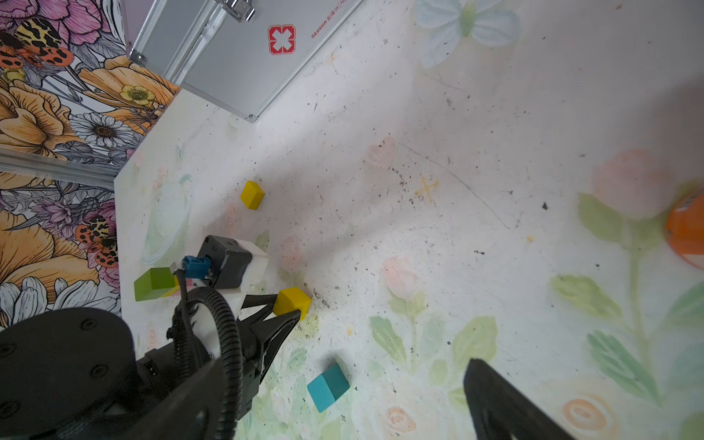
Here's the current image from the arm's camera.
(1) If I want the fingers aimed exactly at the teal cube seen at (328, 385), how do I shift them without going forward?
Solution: Left: 0.6 inches, then down: 6.7 inches.
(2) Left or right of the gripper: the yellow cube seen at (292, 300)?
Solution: Left.
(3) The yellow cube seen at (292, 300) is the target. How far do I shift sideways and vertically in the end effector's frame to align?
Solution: Left: 2.4 inches, then down: 4.5 inches.
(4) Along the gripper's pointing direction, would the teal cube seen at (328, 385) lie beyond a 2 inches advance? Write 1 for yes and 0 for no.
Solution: 1
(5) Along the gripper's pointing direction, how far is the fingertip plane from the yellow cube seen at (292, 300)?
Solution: 6.7 inches.
